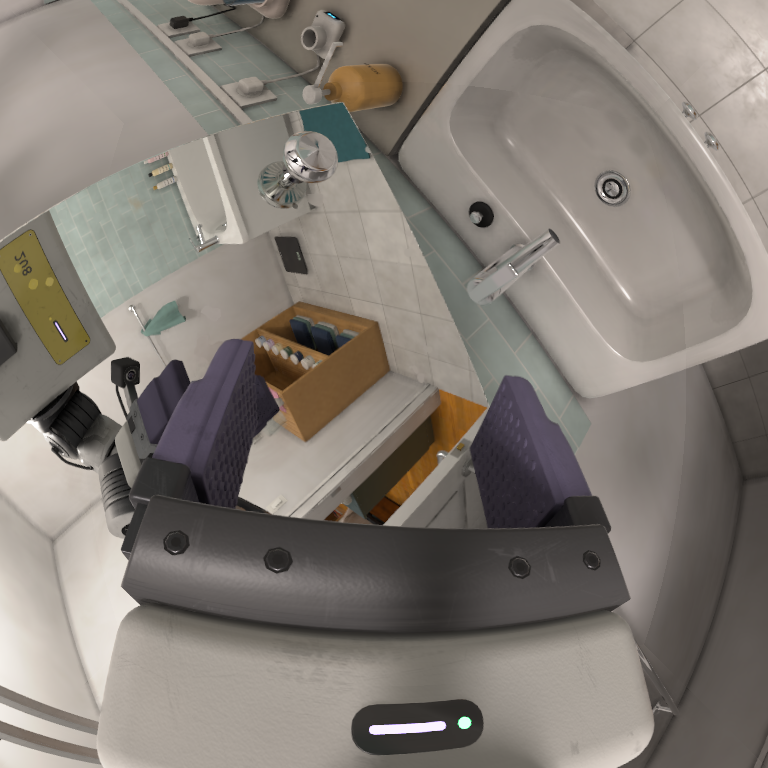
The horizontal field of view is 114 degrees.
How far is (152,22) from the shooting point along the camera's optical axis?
0.51m

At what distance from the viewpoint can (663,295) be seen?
0.56 m

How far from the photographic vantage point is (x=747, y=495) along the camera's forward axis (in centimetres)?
110.0

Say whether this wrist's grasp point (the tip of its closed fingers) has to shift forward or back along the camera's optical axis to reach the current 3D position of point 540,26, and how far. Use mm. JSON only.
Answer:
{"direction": "forward", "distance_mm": 200}

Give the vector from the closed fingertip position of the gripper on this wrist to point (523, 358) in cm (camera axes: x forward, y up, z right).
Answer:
(51.9, 5.1, 25.0)

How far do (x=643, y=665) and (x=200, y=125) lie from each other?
1.34 meters

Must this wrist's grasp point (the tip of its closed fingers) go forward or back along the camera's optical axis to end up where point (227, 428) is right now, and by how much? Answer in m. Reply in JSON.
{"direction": "back", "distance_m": 0.039}

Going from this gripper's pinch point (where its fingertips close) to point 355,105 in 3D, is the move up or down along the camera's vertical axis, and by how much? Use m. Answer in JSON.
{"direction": "up", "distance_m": 0.448}

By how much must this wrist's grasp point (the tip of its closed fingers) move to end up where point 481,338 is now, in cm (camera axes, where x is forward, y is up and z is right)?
(48.6, 8.1, 16.4)

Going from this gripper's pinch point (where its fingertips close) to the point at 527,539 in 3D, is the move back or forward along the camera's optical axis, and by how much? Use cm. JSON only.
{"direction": "back", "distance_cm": 6.3}

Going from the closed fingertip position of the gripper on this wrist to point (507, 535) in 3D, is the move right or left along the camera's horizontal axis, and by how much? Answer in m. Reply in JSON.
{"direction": "right", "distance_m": 0.027}

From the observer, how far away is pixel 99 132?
41.6 centimetres

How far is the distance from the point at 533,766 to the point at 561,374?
73.3 centimetres

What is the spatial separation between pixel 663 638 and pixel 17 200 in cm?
163.6

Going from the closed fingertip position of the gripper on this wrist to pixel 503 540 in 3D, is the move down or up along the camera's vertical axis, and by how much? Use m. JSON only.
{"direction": "down", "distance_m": 0.024}

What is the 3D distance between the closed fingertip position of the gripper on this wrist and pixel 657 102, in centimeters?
52.2

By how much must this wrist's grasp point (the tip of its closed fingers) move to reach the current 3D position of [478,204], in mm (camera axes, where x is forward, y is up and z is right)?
(454, 307, 162)

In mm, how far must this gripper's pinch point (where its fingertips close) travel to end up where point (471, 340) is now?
502

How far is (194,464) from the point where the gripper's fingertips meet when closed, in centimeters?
6.9

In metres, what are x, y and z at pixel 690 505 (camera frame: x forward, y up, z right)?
(0.848, -0.360, 0.909)
